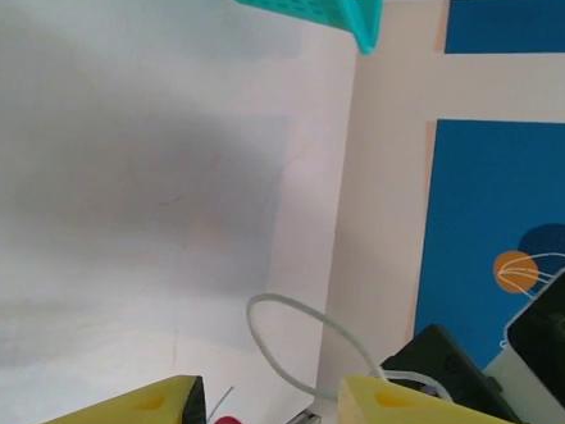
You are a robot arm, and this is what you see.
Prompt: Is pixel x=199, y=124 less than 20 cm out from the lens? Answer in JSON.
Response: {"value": false}

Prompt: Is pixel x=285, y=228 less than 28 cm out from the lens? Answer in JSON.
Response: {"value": false}

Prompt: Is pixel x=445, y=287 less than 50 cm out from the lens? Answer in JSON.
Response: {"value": false}

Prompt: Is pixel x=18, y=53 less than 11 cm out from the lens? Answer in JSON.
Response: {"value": false}

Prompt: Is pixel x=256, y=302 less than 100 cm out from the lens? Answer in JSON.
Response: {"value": true}

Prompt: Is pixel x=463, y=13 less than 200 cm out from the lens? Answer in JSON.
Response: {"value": true}

